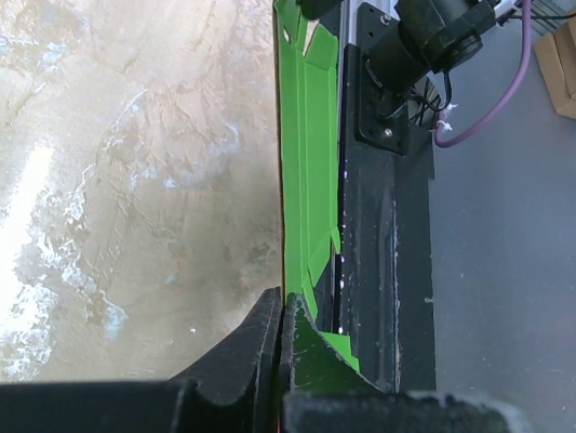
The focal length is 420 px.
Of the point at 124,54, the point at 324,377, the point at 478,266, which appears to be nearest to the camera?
the point at 324,377

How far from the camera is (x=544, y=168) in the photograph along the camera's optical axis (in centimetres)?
61.9

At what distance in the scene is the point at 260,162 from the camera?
0.386 meters

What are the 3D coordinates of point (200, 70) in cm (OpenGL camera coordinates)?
(-7.9, 13.1, -38.7)

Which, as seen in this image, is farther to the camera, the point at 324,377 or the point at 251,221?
the point at 251,221

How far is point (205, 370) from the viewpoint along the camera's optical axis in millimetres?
79

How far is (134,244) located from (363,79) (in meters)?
0.308

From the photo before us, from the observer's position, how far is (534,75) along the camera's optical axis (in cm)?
70.7

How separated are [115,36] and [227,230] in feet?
0.607

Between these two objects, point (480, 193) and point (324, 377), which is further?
point (480, 193)

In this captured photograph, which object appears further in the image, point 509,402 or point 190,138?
point 509,402

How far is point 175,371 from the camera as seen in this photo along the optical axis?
0.294 metres

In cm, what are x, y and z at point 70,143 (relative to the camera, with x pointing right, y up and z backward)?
(-15.7, 5.3, -31.1)

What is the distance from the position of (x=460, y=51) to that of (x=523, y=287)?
295mm

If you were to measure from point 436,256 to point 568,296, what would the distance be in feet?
0.799

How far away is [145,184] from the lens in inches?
12.91

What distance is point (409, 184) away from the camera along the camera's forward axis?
0.462 m

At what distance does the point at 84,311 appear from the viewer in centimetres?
28.0

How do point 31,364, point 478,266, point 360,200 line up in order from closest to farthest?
point 31,364, point 360,200, point 478,266

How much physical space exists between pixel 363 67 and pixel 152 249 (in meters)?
0.314

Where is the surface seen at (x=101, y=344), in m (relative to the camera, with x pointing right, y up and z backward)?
(-0.123, -0.084, -0.278)

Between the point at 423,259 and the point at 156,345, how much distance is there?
0.908 feet

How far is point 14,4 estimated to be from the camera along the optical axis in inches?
12.79
